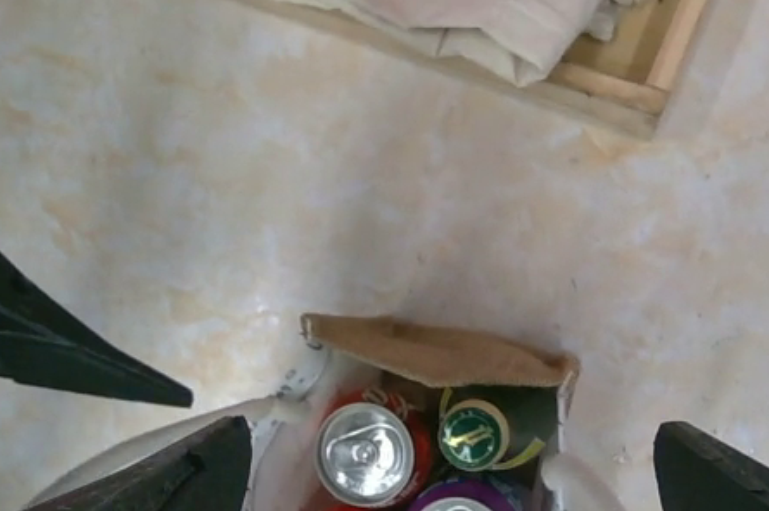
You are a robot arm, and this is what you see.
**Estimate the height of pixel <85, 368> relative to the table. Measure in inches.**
8.9 inches.

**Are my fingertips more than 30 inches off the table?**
No.

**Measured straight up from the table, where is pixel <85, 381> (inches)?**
8.6 inches.

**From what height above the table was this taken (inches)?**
18.0 inches.

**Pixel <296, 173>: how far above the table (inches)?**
0.0 inches.

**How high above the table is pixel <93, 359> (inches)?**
9.1 inches.

